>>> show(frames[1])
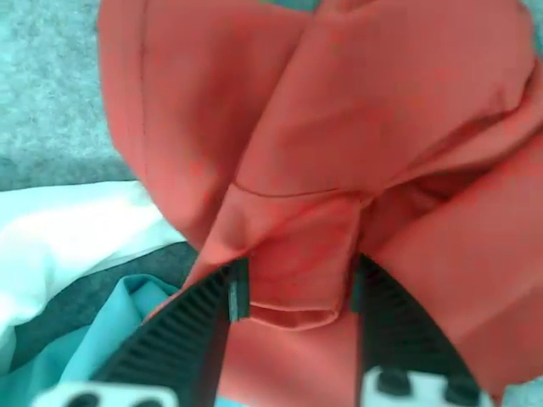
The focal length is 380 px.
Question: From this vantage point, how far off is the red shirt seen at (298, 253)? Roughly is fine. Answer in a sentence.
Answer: The camera depth at the red shirt seen at (298, 253) is 0.14 meters.

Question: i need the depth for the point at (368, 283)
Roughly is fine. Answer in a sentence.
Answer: The estimated depth of the point at (368, 283) from the camera is 0.11 meters.

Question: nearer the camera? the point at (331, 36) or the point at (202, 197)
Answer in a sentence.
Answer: Of the point at (331, 36) and the point at (202, 197), the camera is closer to the point at (331, 36).

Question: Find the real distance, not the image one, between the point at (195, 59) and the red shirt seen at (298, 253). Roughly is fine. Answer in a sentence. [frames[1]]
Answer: The estimated distance from the red shirt seen at (298, 253) to the point at (195, 59) is 0.08 meters.

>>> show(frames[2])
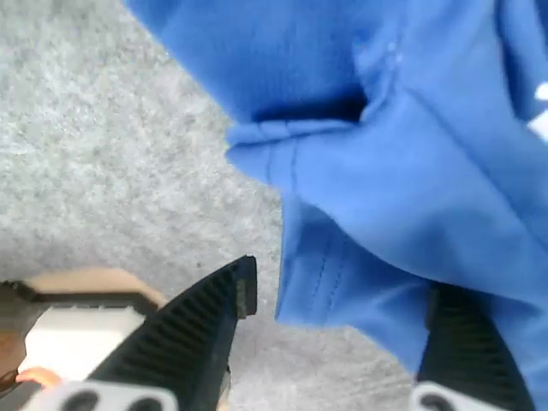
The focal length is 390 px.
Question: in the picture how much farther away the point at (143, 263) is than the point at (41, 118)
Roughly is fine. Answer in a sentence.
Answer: Measured from the camera, the point at (143, 263) sits behind the point at (41, 118) by 0.04 meters.

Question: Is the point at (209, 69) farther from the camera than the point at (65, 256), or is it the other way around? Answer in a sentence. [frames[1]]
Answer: Of the point at (209, 69) and the point at (65, 256), the one sitting further away is the point at (65, 256).

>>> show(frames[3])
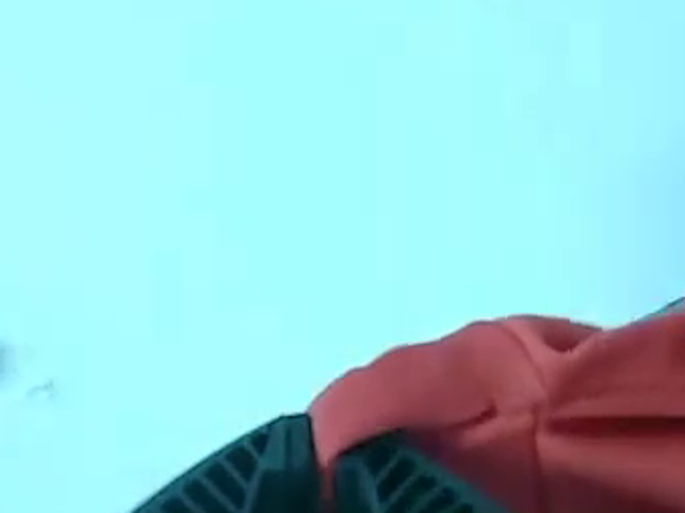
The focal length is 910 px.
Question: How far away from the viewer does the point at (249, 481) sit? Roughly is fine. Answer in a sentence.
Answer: In camera coordinates, the point at (249, 481) has a depth of 0.11 meters.

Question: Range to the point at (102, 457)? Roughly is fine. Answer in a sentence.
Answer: From the lens, the point at (102, 457) is about 0.63 meters away.

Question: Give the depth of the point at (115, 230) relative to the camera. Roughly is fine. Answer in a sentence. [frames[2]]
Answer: The distance between the lens and the point at (115, 230) is 0.16 meters.

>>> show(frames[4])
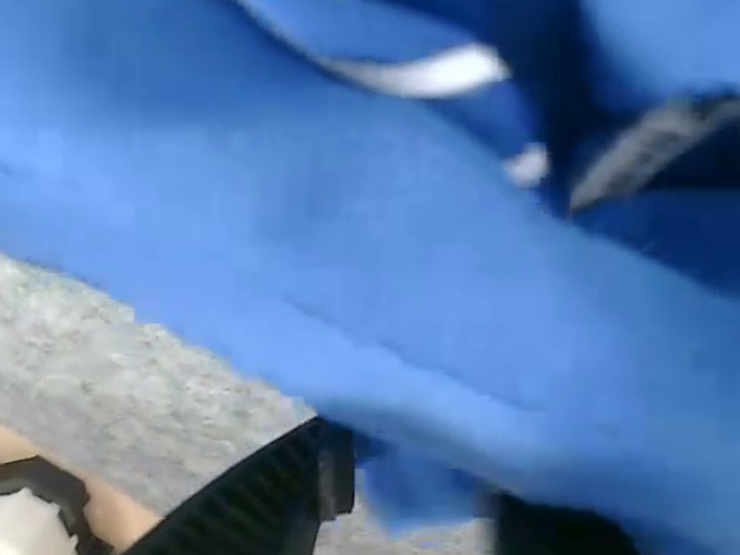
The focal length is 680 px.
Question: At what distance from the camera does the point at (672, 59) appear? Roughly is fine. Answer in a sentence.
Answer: The point at (672, 59) has a depth from the camera of 0.08 meters.

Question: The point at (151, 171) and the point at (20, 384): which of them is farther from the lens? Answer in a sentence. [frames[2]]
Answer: Out of the point at (151, 171) and the point at (20, 384), the one further from the camera is the point at (20, 384).

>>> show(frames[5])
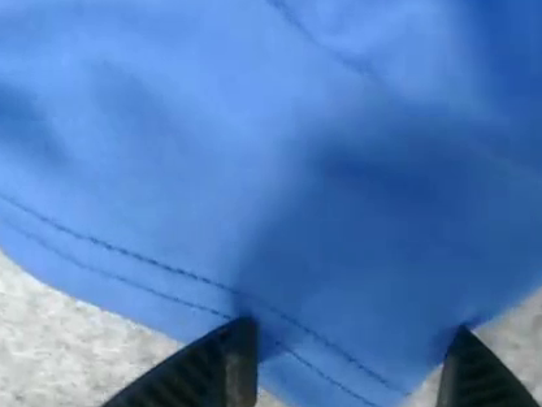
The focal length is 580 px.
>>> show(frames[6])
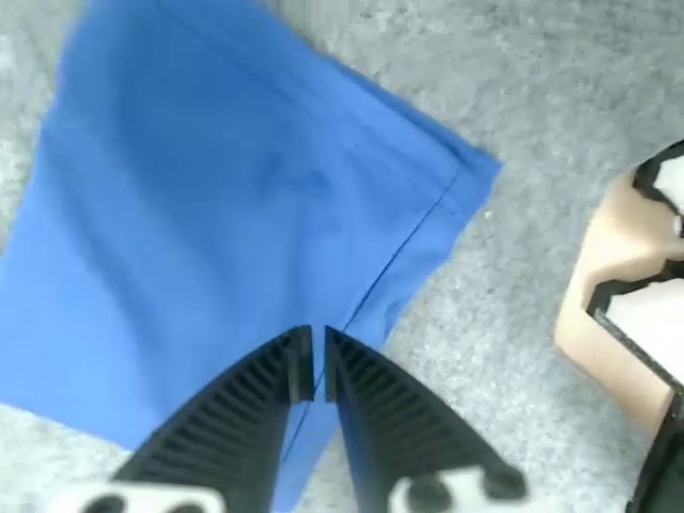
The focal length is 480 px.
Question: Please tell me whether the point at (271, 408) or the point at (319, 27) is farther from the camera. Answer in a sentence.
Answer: Comparing the point at (319, 27) and the point at (271, 408), the more distant object is the point at (319, 27).

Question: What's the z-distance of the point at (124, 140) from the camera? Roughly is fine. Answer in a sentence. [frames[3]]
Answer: The camera's distance to the point at (124, 140) comes out to 0.51 meters.

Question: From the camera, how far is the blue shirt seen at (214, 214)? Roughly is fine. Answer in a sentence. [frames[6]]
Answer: The range from the camera to the blue shirt seen at (214, 214) is 0.20 meters.

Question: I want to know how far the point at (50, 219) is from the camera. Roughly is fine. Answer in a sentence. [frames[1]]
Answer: Seen from the camera, the point at (50, 219) lies at a depth of 0.16 meters.

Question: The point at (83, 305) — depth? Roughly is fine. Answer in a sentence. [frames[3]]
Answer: Relative to the camera, the point at (83, 305) sits at a depth of 0.56 meters.

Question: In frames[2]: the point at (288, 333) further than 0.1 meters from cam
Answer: yes

